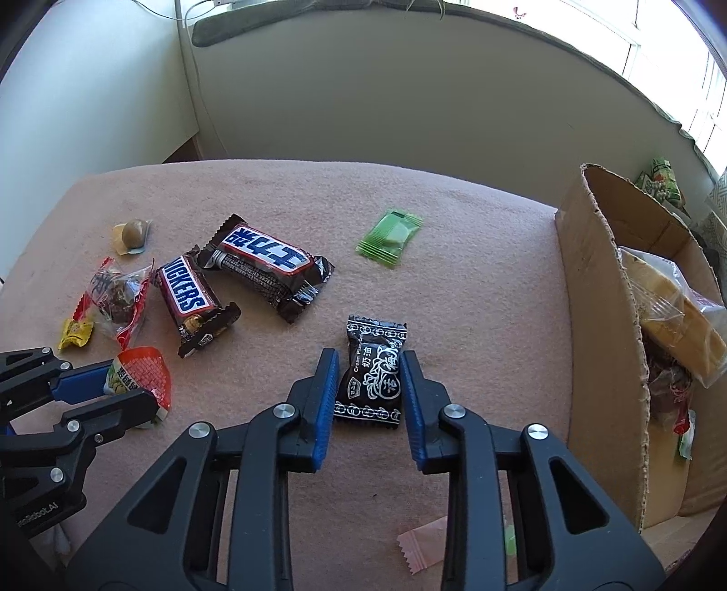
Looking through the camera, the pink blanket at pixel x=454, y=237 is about 6.9 inches away.
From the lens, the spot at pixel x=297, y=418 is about 2.9 inches away.
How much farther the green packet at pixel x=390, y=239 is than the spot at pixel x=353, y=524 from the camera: 3.2 inches.
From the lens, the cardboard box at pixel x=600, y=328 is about 4.0 inches away.
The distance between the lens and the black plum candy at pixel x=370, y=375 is 4.5 inches.
